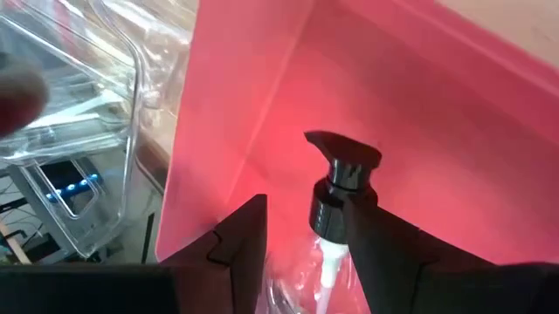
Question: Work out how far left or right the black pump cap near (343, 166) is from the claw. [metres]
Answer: 0.014 metres right or so.

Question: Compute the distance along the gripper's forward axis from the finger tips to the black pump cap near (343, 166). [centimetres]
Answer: 0.7 centimetres more.

